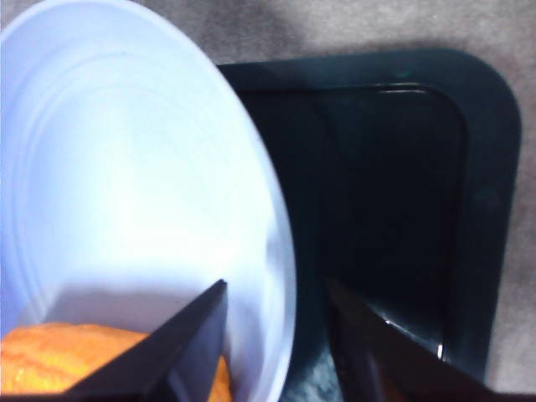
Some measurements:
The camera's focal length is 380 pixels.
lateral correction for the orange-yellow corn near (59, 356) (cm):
left 8.5
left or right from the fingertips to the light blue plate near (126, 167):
left
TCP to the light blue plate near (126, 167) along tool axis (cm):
6.3
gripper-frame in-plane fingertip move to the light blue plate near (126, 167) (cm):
left 6.8, up 2.3
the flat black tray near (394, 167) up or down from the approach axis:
up
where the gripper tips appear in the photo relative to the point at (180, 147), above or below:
below
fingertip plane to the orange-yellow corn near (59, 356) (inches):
0.5
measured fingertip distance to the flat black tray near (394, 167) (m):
0.054
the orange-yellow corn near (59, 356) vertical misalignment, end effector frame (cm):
down 3.8
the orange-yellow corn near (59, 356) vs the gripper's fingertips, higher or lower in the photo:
lower
